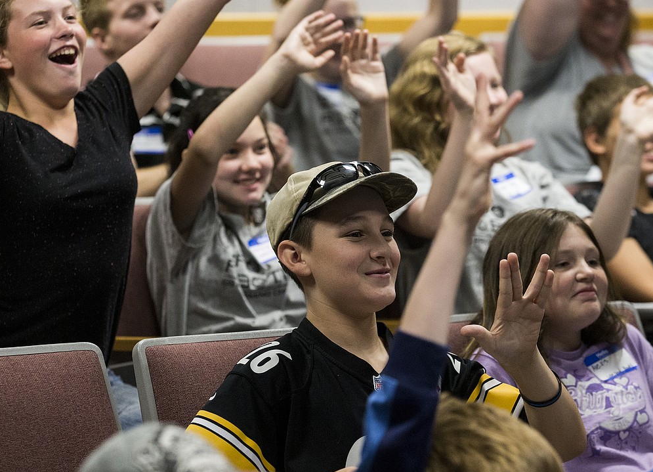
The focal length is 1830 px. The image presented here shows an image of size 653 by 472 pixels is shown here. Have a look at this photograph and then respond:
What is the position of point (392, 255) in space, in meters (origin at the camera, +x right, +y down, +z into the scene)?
(0.11, 0.03, 3.02)

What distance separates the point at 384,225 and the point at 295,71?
133cm

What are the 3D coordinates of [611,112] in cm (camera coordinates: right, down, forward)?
(88, -38, 563)

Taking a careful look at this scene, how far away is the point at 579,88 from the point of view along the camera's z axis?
6703 mm

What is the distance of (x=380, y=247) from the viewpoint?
3.00 meters

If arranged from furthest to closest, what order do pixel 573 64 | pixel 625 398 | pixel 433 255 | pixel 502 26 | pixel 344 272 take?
pixel 502 26 > pixel 573 64 > pixel 625 398 > pixel 344 272 > pixel 433 255

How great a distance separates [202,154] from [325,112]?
74.1 inches

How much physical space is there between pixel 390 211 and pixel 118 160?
811 millimetres

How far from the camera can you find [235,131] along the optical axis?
4272 millimetres

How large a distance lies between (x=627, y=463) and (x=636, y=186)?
49.8 inches

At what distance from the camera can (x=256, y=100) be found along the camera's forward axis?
4.26 meters

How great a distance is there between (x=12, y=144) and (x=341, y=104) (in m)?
2.78

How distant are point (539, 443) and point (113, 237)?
184 centimetres

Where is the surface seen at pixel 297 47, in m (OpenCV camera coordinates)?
(-0.07, -0.45, 4.38)

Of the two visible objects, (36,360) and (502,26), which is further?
(502,26)

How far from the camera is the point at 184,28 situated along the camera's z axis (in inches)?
158

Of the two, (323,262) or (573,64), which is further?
(573,64)

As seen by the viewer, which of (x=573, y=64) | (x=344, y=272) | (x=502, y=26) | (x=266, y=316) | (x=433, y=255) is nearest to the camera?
(x=433, y=255)

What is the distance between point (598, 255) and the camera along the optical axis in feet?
12.7

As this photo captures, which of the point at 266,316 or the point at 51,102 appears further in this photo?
the point at 266,316

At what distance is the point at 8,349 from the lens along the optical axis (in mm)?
3132

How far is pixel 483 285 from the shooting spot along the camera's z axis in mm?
3797

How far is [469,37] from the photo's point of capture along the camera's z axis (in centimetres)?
531
